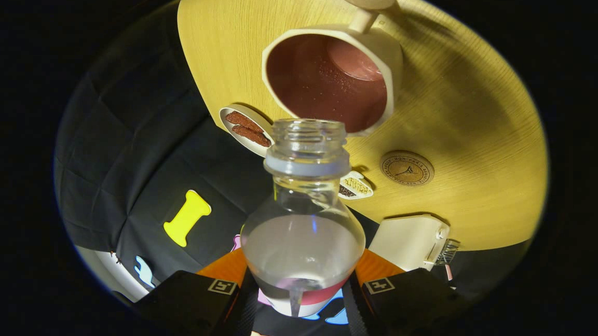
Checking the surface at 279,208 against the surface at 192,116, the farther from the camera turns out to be the surface at 192,116.
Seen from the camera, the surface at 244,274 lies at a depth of 8.1 cm.
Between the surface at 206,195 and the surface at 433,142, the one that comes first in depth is the surface at 433,142.
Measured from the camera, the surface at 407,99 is 16.3 cm away.
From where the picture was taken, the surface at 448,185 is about 23.0 cm away.
